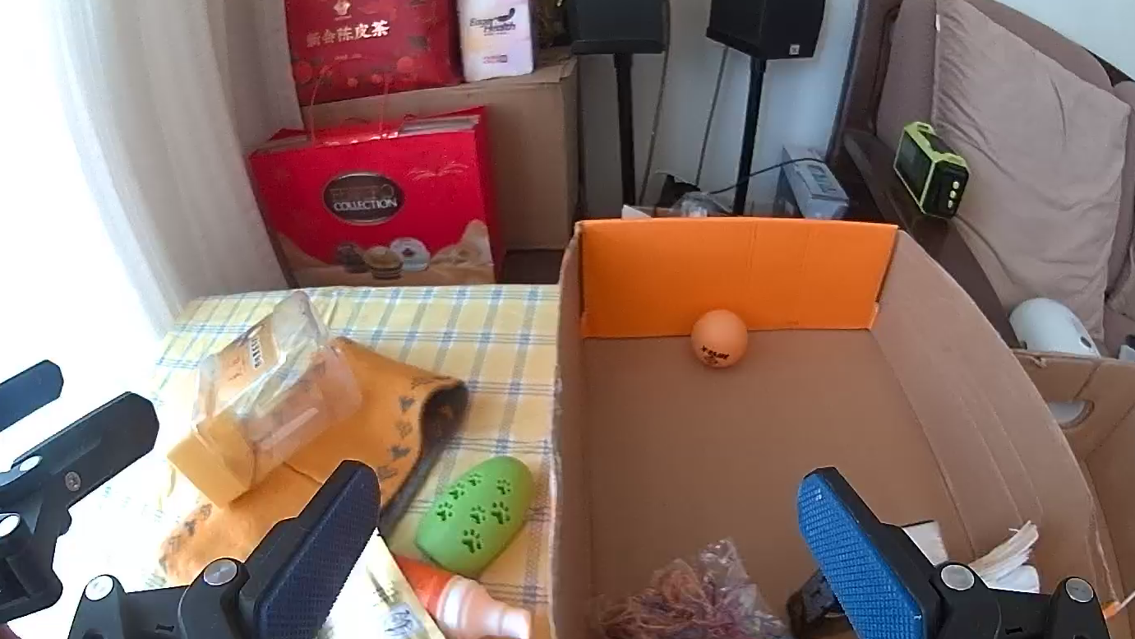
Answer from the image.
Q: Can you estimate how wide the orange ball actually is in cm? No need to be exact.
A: ~4 cm
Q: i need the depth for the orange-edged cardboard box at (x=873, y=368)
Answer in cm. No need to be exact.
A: ~33 cm
